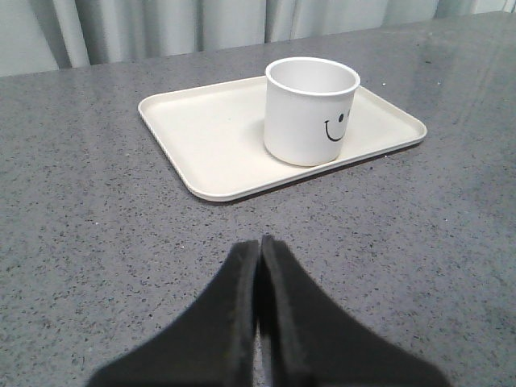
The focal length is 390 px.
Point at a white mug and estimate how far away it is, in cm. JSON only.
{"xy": [303, 110], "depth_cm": 37.0}
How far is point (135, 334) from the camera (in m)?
0.259
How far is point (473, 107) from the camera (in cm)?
55.8
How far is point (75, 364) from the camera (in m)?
0.241
